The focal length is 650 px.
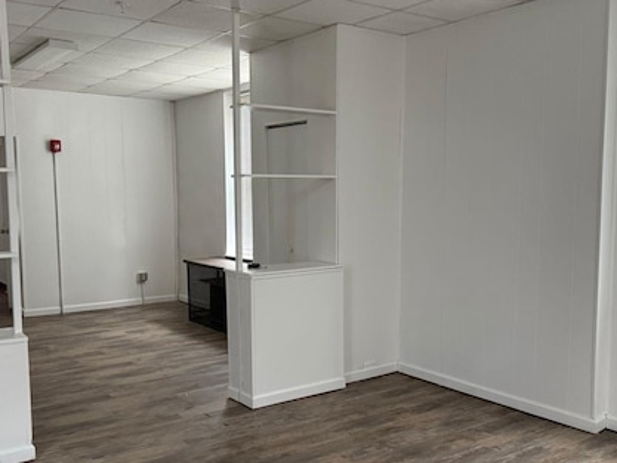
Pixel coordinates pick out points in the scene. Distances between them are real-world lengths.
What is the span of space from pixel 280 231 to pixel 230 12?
1872 millimetres

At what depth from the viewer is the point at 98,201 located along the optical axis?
27.4 feet

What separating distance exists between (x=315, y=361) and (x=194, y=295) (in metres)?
3.14

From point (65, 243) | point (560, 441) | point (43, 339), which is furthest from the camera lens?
point (65, 243)

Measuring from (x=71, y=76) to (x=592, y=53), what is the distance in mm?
5221

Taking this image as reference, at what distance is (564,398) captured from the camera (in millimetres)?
4150

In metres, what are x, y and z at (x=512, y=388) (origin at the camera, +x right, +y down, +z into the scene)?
(1.42, 1.09, 4.47)

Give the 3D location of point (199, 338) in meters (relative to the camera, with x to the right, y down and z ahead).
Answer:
(-1.13, 1.11, 6.72)

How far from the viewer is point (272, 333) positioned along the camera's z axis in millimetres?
4623

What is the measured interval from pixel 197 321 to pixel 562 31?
499 centimetres

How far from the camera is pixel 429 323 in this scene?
201 inches

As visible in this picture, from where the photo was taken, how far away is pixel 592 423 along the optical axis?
3.99 meters

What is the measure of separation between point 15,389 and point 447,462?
244 cm

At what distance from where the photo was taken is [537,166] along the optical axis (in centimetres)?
427

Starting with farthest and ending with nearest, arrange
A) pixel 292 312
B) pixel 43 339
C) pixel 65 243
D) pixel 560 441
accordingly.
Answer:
pixel 65 243, pixel 43 339, pixel 292 312, pixel 560 441

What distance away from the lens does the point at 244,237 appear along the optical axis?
7629 millimetres

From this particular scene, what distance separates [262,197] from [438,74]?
187cm

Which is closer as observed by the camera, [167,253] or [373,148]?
[373,148]

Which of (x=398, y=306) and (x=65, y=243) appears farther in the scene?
(x=65, y=243)

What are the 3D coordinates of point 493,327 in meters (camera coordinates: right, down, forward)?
(1.32, 0.69, 4.59)

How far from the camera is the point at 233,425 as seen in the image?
422 cm

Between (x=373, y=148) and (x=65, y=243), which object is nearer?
(x=373, y=148)

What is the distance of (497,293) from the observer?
4544 mm
